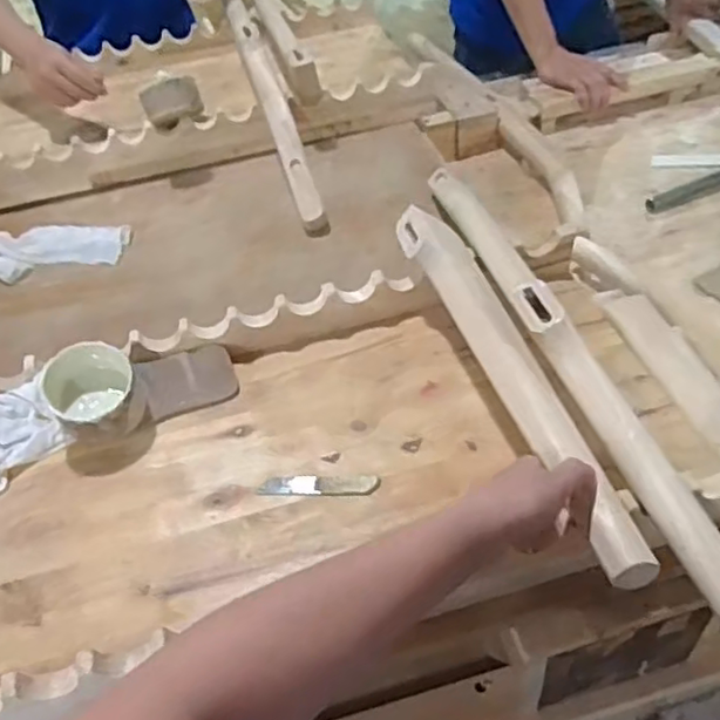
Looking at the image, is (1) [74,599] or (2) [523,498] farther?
(1) [74,599]

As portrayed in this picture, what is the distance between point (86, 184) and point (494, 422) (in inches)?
28.72

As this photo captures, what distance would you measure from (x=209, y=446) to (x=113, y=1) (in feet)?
3.541

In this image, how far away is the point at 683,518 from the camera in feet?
1.583

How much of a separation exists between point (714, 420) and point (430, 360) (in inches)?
10.39

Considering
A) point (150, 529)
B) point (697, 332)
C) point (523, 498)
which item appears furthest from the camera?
point (697, 332)

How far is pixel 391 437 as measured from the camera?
656mm

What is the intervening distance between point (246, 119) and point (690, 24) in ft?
3.006

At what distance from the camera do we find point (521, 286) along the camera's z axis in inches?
25.72

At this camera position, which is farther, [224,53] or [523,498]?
[224,53]

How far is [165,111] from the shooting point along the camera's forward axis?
1.062 metres

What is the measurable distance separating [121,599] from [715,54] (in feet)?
4.581

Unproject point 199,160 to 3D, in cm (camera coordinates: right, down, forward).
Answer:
(-23.1, -28.6, 110.0)

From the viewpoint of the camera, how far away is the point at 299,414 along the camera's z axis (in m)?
0.687

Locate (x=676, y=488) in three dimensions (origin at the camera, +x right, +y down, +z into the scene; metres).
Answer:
(0.221, 0.090, 0.497)

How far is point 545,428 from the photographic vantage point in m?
0.561

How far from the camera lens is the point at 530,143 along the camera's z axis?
127.4 cm

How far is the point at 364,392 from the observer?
701 mm

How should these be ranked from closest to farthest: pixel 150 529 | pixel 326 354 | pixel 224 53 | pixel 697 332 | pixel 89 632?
pixel 89 632
pixel 150 529
pixel 326 354
pixel 697 332
pixel 224 53

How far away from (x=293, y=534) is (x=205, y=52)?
97.0 cm

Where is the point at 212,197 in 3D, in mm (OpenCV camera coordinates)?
(-201, -219, 1036)

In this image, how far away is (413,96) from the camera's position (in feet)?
3.660

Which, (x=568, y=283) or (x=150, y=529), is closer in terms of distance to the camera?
(x=150, y=529)
